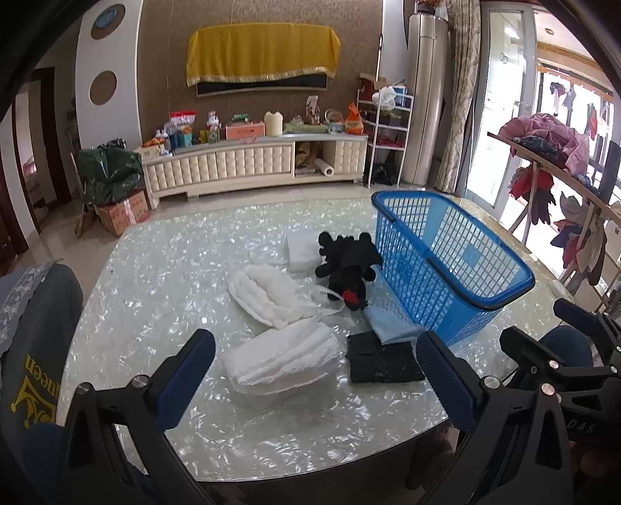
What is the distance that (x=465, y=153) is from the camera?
1657 millimetres

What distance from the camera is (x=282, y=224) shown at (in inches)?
20.39

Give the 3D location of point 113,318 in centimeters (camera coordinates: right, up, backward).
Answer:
(-33.0, -9.6, -27.9)

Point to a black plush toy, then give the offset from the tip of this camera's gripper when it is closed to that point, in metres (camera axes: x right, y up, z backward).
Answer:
(347, 267), offset (0.050, 0.024, -0.211)

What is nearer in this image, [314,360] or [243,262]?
[314,360]

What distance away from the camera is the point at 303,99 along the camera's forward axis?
152.8 centimetres

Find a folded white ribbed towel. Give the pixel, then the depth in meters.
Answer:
(281,359), 0.219 meters

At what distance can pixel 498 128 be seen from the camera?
132.6cm

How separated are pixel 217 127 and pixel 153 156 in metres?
0.473

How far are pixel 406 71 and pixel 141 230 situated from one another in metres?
2.183

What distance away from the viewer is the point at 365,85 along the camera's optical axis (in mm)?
1480

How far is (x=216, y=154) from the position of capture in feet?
4.507

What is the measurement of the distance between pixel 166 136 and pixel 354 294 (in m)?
1.651

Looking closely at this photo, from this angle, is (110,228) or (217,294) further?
(110,228)

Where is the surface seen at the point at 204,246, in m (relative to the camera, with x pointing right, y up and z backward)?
(-0.217, 0.027, -0.439)

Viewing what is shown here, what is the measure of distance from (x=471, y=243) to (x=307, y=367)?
1.081ft

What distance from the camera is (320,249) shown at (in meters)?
0.392

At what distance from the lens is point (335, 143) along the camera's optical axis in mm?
1592
